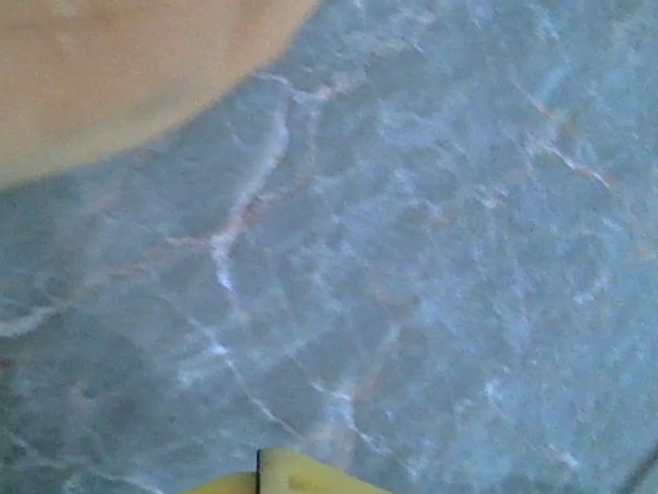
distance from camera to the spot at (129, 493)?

112 millimetres.

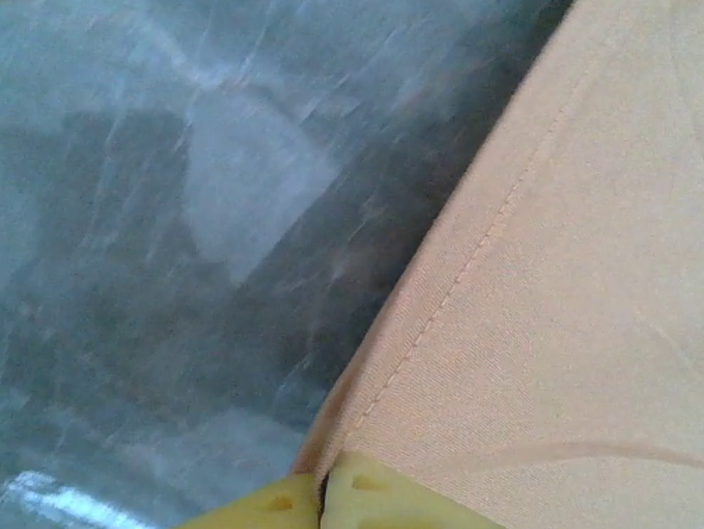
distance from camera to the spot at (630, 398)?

164 millimetres.

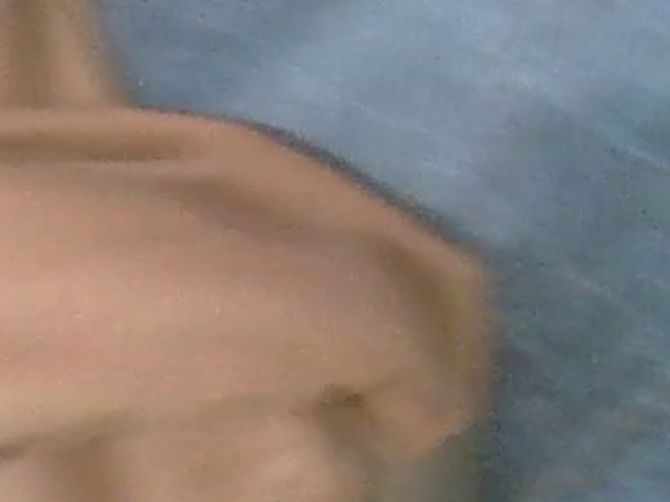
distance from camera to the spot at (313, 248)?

146 millimetres.

